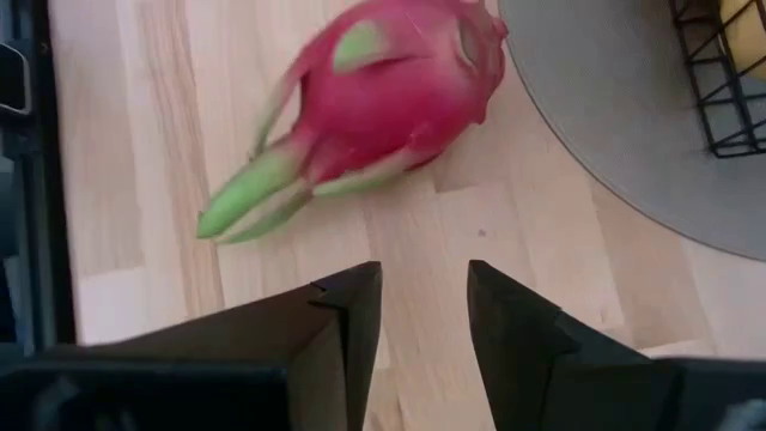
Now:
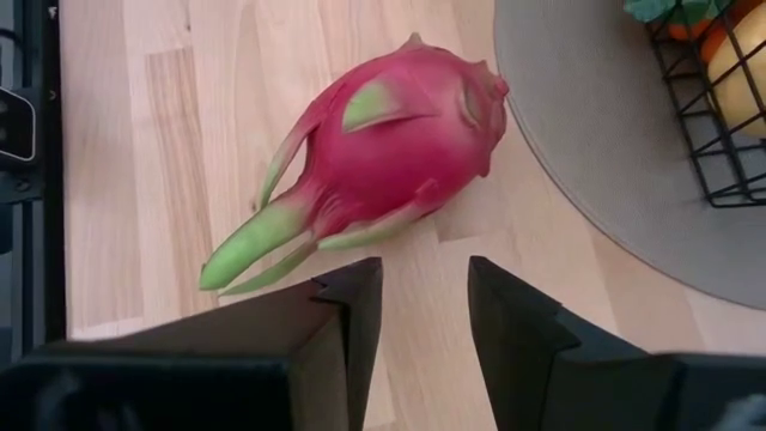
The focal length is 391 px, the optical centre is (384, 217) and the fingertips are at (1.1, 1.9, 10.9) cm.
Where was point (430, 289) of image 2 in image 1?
[426, 240]
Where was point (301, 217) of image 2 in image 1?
[295, 164]
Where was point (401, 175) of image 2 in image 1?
[395, 119]
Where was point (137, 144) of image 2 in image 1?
[131, 97]
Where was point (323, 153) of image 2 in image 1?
[316, 98]
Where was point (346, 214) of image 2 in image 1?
[340, 161]
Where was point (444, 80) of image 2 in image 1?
[439, 20]
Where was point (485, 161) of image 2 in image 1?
[482, 106]
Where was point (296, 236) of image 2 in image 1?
[290, 184]
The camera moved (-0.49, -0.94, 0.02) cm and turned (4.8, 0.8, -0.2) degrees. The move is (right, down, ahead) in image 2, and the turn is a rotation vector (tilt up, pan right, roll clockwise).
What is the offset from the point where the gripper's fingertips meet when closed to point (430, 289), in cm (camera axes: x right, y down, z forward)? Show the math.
Same point in image 1: (426, 240)
Lens distortion: small
Without the rotation = (426, 240) rotated by (-4.8, -0.8, 0.2) degrees = (421, 273)
Shift in y = 273 - 289 = -16 px
Pixels from centre = 273 - 217 = 56 px
Depth = (focal length * move down - pixels from centre * move ahead) / shift = (391 * (-0.94) - 56 * 0.02) / (-16) = (-367.54 - 1.12) / (-16) = -368.66 / (-16) = 23.0 cm
Right of the camera = (x - centre x) * depth / focal length = (430 - 384) * 23.0 / 391 = 2.7 cm
Down from the camera = (y - centre y) * depth / focal length = (289 - 217) * 23.0 / 391 = 4.2 cm
Offset = (right, down, depth) - fingertips = (2.7, 4.2, 23.0) - (1.1, 1.9, 10.9) = (1.6, 2.3, 12.1) cm
Would closing now pinch that exact spot? no
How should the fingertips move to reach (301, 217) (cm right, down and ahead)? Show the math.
Same point in image 1: (295, 164)
Lens distortion: small
Without the rotation = (295, 164) rotated by (-4.8, -0.8, 0.2) degrees = (290, 197)
Shift in y = 197 - 217 = -20 px
Pixels from centre = 197 - 217 = -20 px
Depth = (focal length * move down - pixels from centre * move ahead) / shift = (391 * (-0.94) - (-20) * 0.02) / (-20) = (-367.54 - (-0.4)) / (-20) = -367.14 / (-20) = 18.4 cm
Right of the camera = (x - centre x) * depth / focal length = (301 - 384) * 18.4 / 391 = -3.9 cm
Down from the camera = (y - centre y) * depth / focal length = (217 - 217) * 18.4 / 391 = 0.0 cm
Offset = (right, down, depth) - fingertips = (-3.9, 0.0, 18.4) - (1.1, 1.9, 10.9) = (-5.0, -1.9, 7.5) cm
Would closing now pinch that exact spot? no
